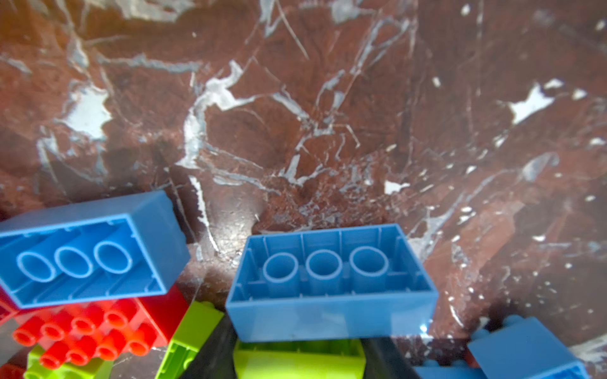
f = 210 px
> Need the closer of the green lego located at (201, 320) and the blue lego located at (327, 303) to the camera.
The blue lego
> Length of the blue lego located at (327, 303)?
6.0 centimeters
